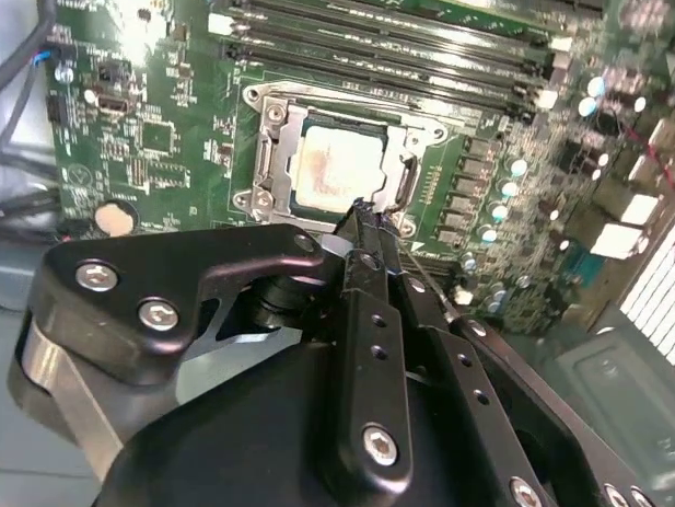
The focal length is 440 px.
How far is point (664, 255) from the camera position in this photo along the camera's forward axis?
21.2cm

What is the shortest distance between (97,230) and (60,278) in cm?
20.0

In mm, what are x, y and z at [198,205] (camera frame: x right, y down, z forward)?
(-76, -26, 236)

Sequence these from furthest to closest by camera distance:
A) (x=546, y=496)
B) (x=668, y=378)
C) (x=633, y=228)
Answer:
(x=633, y=228) > (x=668, y=378) > (x=546, y=496)

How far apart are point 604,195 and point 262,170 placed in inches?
7.14

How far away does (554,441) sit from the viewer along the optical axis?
0.09 metres

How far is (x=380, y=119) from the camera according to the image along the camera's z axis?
21.4cm

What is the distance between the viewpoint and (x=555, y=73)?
190 millimetres

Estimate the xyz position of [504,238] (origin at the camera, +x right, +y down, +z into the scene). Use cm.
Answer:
(9.7, -0.9, 25.2)

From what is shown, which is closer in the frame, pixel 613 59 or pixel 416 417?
pixel 416 417

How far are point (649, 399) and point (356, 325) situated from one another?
18.4 centimetres

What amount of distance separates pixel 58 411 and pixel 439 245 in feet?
0.69

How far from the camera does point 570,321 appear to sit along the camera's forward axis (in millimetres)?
254

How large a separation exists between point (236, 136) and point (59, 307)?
0.550ft

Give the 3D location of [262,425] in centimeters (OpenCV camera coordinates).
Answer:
(-1.1, 2.5, 6.4)

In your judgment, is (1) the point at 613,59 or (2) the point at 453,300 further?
(2) the point at 453,300

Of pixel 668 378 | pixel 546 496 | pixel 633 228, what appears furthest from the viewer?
pixel 633 228

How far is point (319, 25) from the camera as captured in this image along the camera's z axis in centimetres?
19.2

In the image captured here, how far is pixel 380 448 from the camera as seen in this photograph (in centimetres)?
6.1

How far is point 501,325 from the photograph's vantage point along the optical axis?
0.28 m

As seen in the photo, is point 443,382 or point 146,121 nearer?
point 443,382

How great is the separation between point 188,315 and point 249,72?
162 mm

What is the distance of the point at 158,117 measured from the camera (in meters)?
0.21
